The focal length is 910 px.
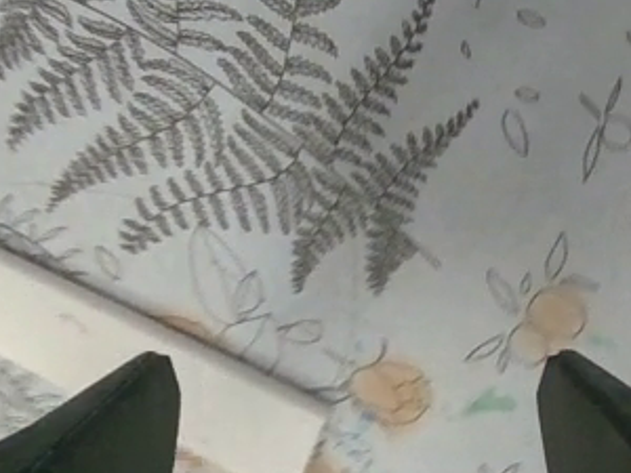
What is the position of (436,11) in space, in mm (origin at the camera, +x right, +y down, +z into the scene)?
(26, -47, 191)

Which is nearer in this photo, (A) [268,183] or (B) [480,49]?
(B) [480,49]

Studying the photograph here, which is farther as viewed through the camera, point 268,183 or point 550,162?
point 268,183

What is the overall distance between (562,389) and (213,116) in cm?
11.2

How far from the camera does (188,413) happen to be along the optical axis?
0.229 meters

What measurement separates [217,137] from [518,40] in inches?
2.83

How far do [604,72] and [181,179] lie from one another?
0.099 m

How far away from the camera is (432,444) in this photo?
0.707 feet

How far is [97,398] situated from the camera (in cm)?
12.0

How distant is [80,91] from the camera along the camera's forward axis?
0.727ft

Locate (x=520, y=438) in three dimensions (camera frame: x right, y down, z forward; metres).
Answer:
(0.048, 0.047, 0.208)

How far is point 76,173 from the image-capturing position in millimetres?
228

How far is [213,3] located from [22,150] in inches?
2.51

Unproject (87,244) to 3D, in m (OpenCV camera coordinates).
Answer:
(-0.057, 0.002, 0.232)

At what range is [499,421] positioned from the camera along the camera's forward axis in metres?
0.209

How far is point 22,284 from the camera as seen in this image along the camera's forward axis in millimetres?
237

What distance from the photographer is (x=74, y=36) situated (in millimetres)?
219

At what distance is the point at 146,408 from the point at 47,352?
0.391 feet

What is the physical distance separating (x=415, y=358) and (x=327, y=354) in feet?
0.071

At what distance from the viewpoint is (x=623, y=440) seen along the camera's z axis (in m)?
0.101

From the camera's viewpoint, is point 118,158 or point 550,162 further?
point 118,158
